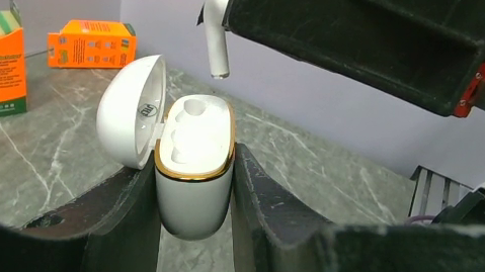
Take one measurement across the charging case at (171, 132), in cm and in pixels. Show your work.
Actual size ~ 5.1 cm
Opposite edges: (122, 68), (227, 204)
Size in pixels = sqrt((227 - 122)**2 + (204 - 68)**2) = 172 px
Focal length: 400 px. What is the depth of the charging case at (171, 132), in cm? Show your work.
Depth = focal length * actual size / size in pixels = 400 * 5.1 / 172 = 11.9 cm
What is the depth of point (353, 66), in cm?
12.3
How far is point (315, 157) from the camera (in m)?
0.667
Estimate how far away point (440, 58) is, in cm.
12.7
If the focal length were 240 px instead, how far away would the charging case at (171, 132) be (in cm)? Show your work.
Depth = focal length * actual size / size in pixels = 240 * 5.1 / 172 = 7.1 cm
